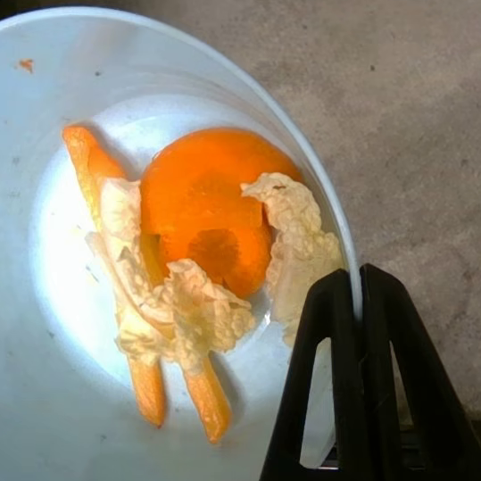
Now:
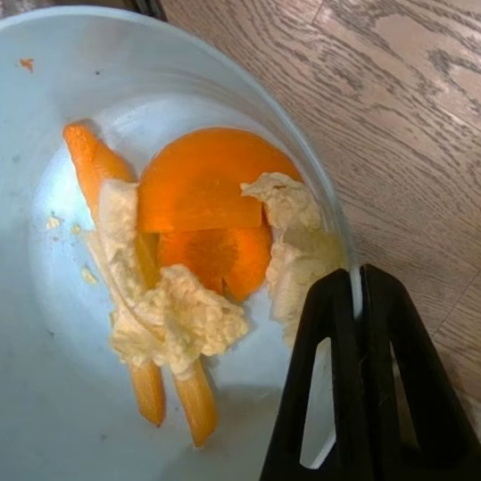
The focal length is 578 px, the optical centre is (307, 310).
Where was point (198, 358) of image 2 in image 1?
moved
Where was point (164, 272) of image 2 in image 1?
moved
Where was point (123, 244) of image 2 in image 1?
moved
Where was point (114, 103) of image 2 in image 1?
moved
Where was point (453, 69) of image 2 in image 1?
out of view
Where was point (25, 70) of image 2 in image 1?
moved
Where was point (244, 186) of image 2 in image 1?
moved
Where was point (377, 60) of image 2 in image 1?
out of view
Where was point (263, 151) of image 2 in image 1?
moved
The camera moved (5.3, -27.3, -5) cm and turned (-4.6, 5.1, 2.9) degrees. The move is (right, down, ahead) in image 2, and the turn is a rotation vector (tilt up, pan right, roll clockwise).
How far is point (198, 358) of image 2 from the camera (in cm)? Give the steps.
Same point in image 1: it moved, so can't triangulate
Depth by eye ≈ 16.0 cm
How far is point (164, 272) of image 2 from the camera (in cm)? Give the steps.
Same point in image 1: it moved, so can't triangulate
Depth by eye ≈ 14.6 cm
